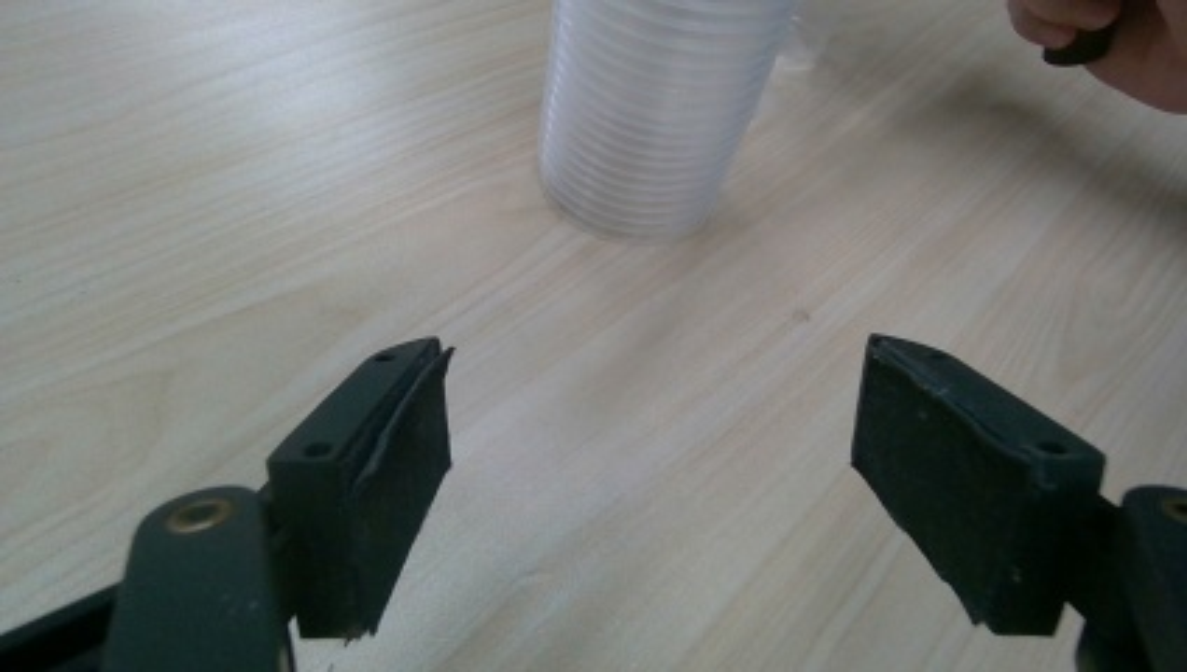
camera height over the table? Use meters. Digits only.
0.163
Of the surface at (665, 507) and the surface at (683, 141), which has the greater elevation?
surface at (683, 141)
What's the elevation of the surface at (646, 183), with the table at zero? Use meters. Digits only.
0.027
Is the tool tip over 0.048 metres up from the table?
Yes
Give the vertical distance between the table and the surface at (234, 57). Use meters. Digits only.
0.000
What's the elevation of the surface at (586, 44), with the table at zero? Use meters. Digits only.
0.066
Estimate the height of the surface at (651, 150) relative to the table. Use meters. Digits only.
0.040
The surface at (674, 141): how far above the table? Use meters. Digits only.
0.044
